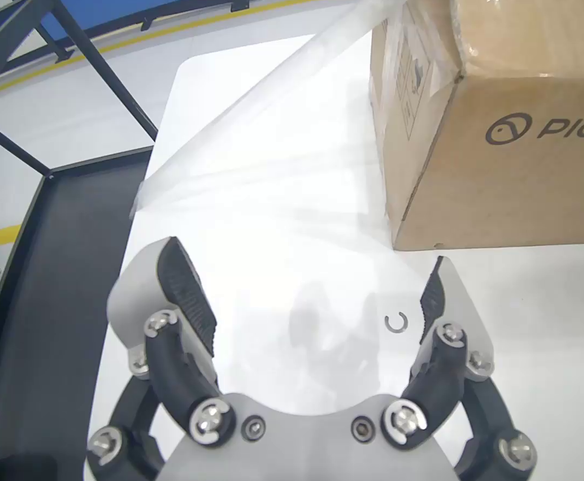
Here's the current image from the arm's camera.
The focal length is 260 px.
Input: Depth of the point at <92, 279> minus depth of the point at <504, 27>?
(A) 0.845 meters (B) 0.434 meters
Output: B
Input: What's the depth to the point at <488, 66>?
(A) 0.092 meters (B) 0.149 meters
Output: A
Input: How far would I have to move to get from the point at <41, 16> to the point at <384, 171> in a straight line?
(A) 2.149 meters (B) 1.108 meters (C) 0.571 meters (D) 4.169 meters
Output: C
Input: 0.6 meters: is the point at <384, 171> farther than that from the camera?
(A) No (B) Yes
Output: A
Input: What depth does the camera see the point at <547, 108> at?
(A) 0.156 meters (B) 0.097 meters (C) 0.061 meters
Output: B
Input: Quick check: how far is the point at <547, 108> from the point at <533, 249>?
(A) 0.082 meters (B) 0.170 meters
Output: B
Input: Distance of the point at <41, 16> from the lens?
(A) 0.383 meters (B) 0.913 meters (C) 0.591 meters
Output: A
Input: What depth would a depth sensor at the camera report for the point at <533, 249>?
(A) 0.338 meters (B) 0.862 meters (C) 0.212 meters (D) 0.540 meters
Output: C
